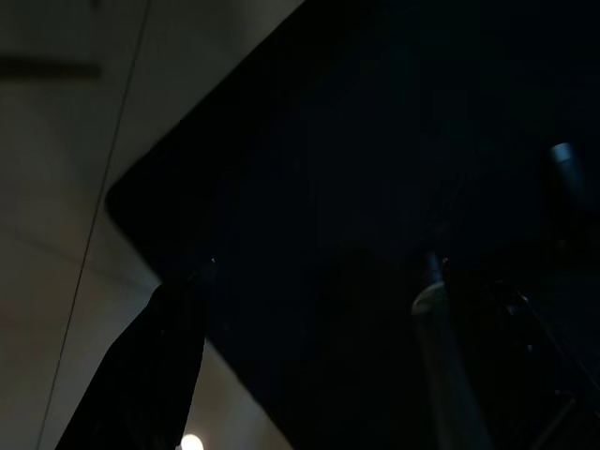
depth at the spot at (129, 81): 645 mm
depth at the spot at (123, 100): 656 mm
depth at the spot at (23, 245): 752 mm
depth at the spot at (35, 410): 775 mm
